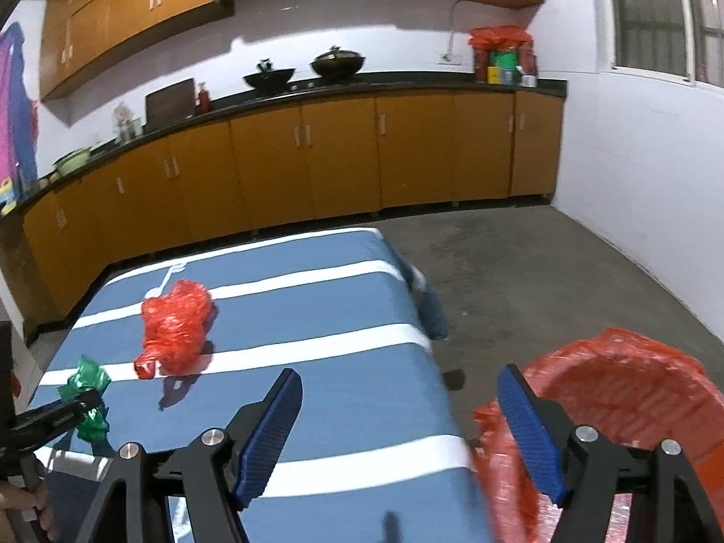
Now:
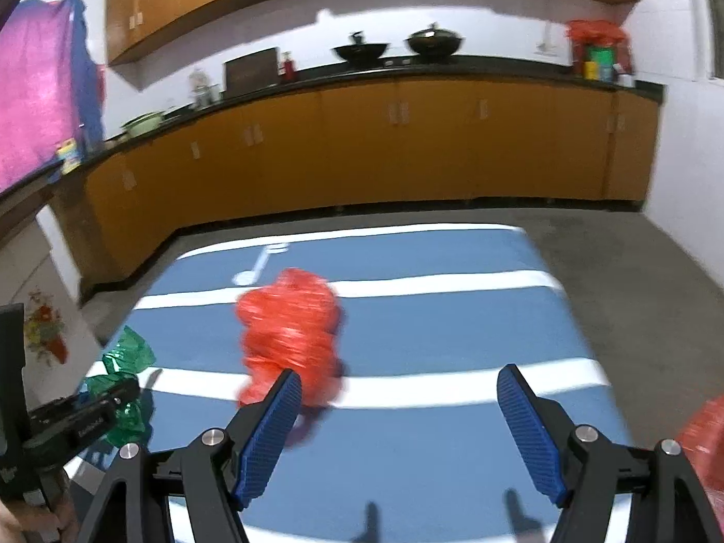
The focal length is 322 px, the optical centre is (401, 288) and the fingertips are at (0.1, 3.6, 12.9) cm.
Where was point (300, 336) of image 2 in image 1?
[178, 323]
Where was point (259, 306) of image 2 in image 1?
[155, 308]
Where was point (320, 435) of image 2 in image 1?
[191, 394]
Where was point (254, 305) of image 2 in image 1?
[152, 308]
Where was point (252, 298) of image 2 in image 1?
[151, 303]
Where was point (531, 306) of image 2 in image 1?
[364, 288]
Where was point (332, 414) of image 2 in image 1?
[200, 379]
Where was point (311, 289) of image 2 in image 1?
[194, 293]
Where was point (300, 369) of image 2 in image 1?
[176, 345]
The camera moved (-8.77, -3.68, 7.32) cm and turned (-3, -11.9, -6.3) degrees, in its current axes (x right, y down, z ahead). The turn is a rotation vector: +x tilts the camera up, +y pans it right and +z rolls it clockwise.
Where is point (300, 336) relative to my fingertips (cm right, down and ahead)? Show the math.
Same point in image 1: (178, 323)
Lens distortion: large, but it mostly cancels out here
Without the rotation = (178, 323) rotated by (3, 11.9, 6.3) degrees = (265, 285)
Disparity in y = 285 - 336 = -51 px
Pixels from centre = 285 - 288 = -3 px
Depth = (focal length * move down - pixels from centre * move ahead) / disparity = (322 * (-3.68) - (-3) * 7.32) / (-51) = (-1184.96 - (-21.96)) / (-51) = -1163 / (-51) = 22.8 cm
Right of the camera ~ -7.5 cm
Down from the camera ~ 3.5 cm
From the fingertips = (right, down, depth) - fingertips = (-7.5, 3.5, 22.8) - (0.1, 3.6, 12.9) = (-7.6, -0.1, 9.9) cm
Is that point where the fingertips would close? no
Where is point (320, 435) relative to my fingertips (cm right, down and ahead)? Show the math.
Same point in image 1: (191, 394)
Lens distortion: large, but it mostly cancels out here
Without the rotation = (191, 394) rotated by (3, 11.9, 6.3) degrees = (270, 348)
Disparity in y = 348 - 435 = -87 px
Pixels from centre = 348 - 288 = 60 px
Depth = (focal length * move down - pixels from centre * move ahead) / disparity = (322 * (-3.68) - 60 * 7.32) / (-87) = (-1184.96 - 439.2) / (-87) = -1624.16 / (-87) = 18.7 cm
Right of the camera ~ -5.2 cm
Down from the camera ~ 9.5 cm
From the fingertips = (right, down, depth) - fingertips = (-5.2, 9.5, 18.7) - (0.1, 3.6, 12.9) = (-5.3, 5.9, 5.8) cm
Is that point where the fingertips would close? no
